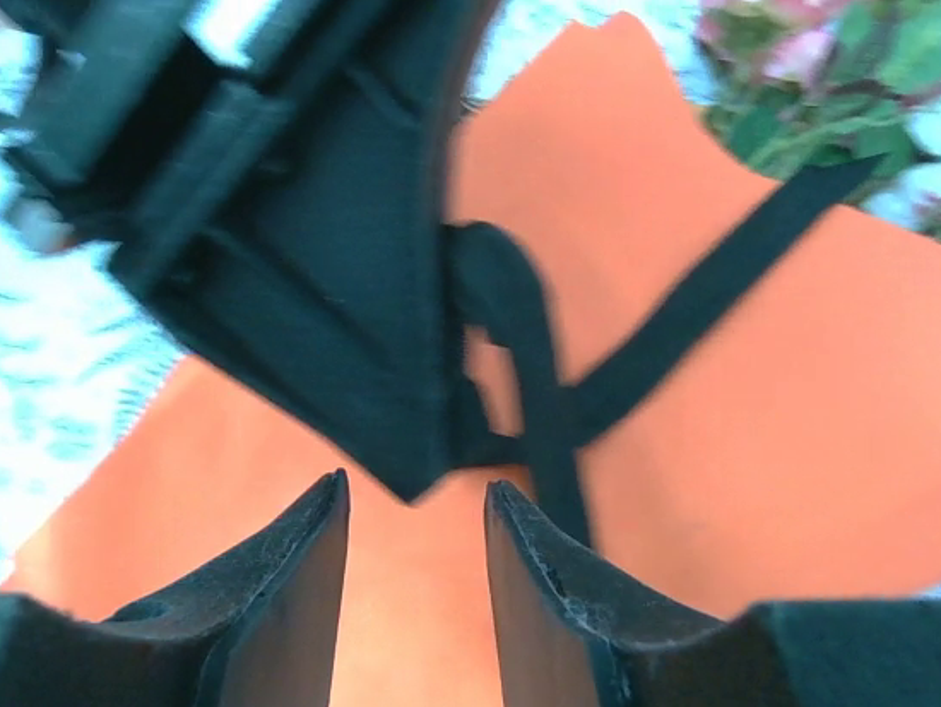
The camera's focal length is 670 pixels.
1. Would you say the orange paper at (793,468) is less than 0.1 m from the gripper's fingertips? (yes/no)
no
